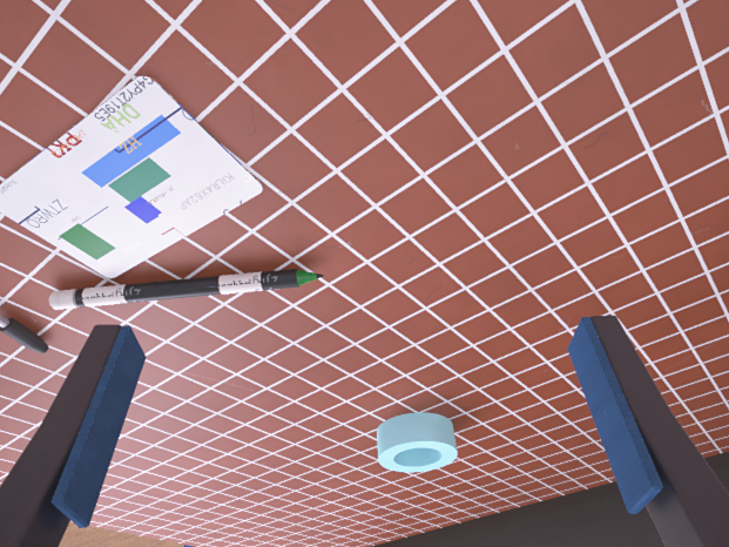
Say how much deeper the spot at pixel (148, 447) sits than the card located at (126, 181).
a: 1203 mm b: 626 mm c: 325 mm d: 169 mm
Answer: d
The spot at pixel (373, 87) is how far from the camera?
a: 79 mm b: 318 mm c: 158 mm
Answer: c
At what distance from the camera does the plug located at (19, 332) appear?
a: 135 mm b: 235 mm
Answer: b
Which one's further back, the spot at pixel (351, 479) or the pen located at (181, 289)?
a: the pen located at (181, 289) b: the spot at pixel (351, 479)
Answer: b
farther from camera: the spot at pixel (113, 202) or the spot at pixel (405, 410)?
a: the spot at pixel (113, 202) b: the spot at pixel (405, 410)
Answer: b
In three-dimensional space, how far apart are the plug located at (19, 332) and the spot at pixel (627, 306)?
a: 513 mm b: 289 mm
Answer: b
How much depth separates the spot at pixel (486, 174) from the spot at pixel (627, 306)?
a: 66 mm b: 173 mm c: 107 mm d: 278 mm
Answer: a
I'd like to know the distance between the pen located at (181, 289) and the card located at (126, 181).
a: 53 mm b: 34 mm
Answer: a
